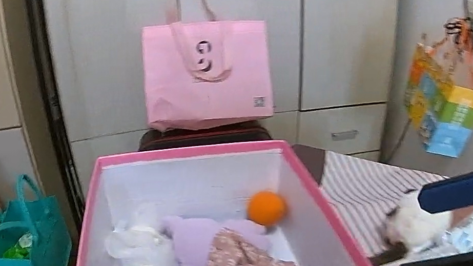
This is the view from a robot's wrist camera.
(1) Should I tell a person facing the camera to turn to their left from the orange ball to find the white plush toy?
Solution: yes
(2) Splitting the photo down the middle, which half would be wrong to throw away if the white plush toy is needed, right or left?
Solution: right
